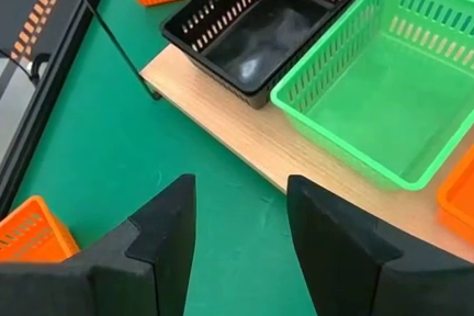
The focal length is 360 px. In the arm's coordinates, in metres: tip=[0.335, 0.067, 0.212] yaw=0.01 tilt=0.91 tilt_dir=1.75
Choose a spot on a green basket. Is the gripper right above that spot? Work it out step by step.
Green basket: at (390, 87)
Where the gripper would land: (279, 291)
Gap right in the image ≈ 0.113 m
Gap up in the image ≈ 0.150 m
Image right, in the arm's axes = (cos(yaw), sin(yaw)) = (cos(0.01), sin(0.01)) = (1.000, 0.010)
Image up, in the arm's axes = (-sin(yaw), cos(yaw)) = (-0.010, 1.000)
Move = gap right × image right + gap up × image up = 0.113 × (1.000, 0.010) + 0.150 × (-0.010, 1.000) = (0.112, 0.151) m
Goal = tip + move = (0.335, 0.067) + (0.112, 0.151) = (0.447, 0.218) m
Distance to move = √(0.112² + 0.151²) = 0.188 m
Lined up (within 0.02 m)? 0.188 ≥ 0.02, so no
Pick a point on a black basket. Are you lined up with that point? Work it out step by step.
Black basket: at (261, 13)
Where the gripper would land: (279, 291)
Gap right in the image ≈ 0.013 m, ignoring height (the point only appears left of the landing spot because of the viewpoint)
Gap up in the image ≈ 0.256 m
Image right, in the arm's axes = (cos(yaw), sin(yaw)) = (cos(0.01), sin(0.01)) = (1.000, 0.010)
Image up, in the arm's axes = (-sin(yaw), cos(yaw)) = (-0.010, 1.000)
Move = gap right × image right + gap up × image up = 0.013 × (1.000, 0.010) + 0.256 × (-0.010, 1.000) = (0.010, 0.256) m
Goal = tip + move = (0.335, 0.067) + (0.010, 0.256) = (0.345, 0.323) m
Distance to move = √(0.010² + 0.256²) = 0.256 m
Lined up (within 0.02 m)? 0.256 ≥ 0.02, so no
